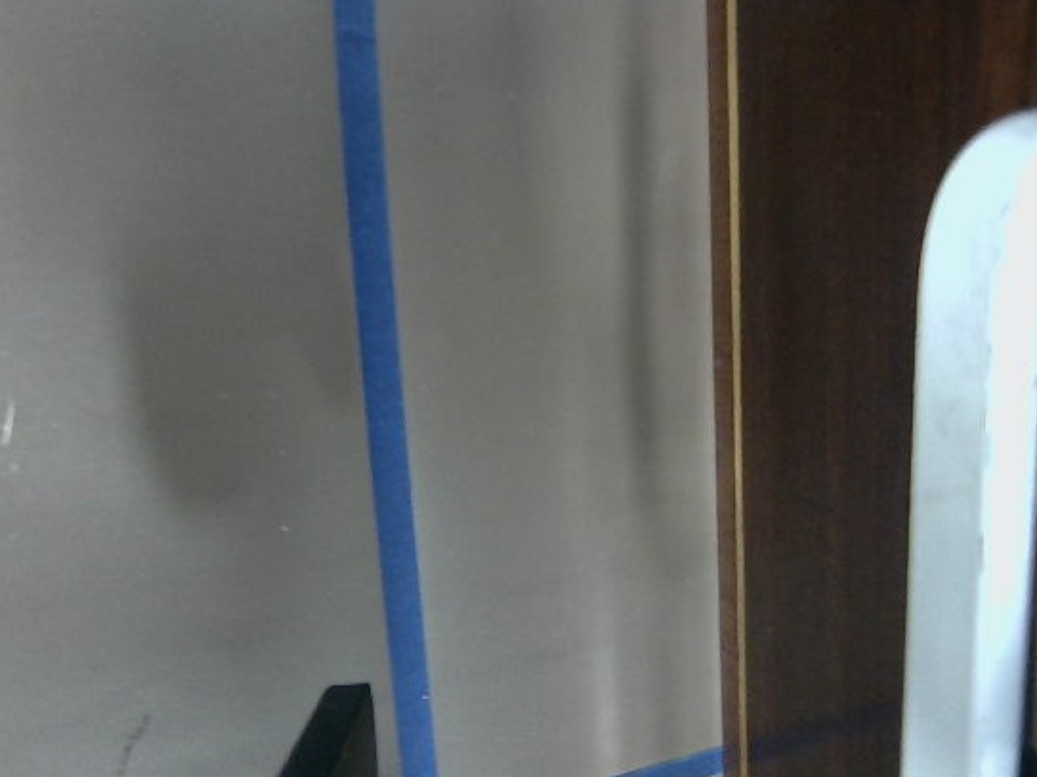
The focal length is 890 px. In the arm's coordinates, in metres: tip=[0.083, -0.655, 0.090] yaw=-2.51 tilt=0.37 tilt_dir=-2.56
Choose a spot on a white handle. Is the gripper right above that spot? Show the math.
White handle: pixel (984, 495)
Going straight down, the gripper lands at: (495, 550)
Offset right in the picture ≈ 0.035 m
Offset up in the picture ≈ 0.043 m
Picture right, in the arm's axes = (cos(yaw), sin(yaw)) = (cos(-2.51), sin(-2.51)) = (-0.807, -0.590)
Picture up, in the arm's axes = (-sin(yaw), cos(yaw)) = (0.590, -0.807)
Move = offset right × picture right + offset up × picture up = 0.035 × (-0.807, -0.590) + 0.043 × (0.590, -0.807) = (-0.003, -0.055) m
Goal = tip + move = (0.083, -0.655) + (-0.003, -0.055) = (0.080, -0.710) m
Distance to move = √((-0.003)² + (-0.055)²) = 0.055 m
Lined up (within 0.02 m)? 0.055 ≥ 0.02, so no
